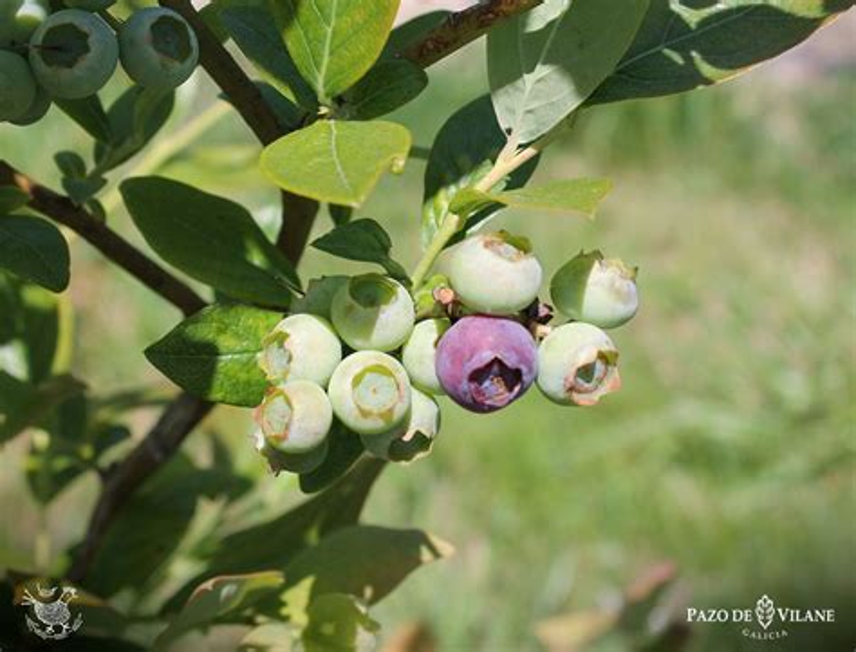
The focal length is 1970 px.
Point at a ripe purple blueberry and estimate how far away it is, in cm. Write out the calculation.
Position in the image: (486, 362)
Edges: (437, 372), (537, 351)
Apparent size = sqrt((537 - 437)**2 + (372 - 351)**2) = 102 px
True size ~ 1.4 cm
Distance = focal length * true size / apparent size = 1970 * 1.4 / 102 = 27.0 cm
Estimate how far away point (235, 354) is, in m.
0.289
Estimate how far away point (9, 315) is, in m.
0.393
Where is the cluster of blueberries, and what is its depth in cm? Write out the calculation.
Position in the image: (436, 351)
Edges: (255, 412), (634, 289)
Apparent size = sqrt((634 - 255)**2 + (412 - 289)**2) = 398 px
True size ~ 5.4 cm
Distance = focal length * true size / apparent size = 1970 * 5.4 / 398 = 26.7 cm
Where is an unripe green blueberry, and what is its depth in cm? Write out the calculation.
Position in the image: (493, 273)
Edges: (445, 260), (540, 284)
Apparent size = sqrt((540 - 445)**2 + (284 - 260)**2) = 98 px
True size ~ 1.3 cm
Distance = focal length * true size / apparent size = 1970 * 1.3 / 98 = 26.1 cm
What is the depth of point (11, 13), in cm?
26.6
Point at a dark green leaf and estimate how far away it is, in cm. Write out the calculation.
Position in the image: (210, 241)
Edges: (123, 183), (289, 293)
Apparent size = sqrt((289 - 123)**2 + (293 - 183)**2) = 199 px
True size ~ 3.1 cm
Distance = focal length * true size / apparent size = 1970 * 3.1 / 199 = 30.7 cm
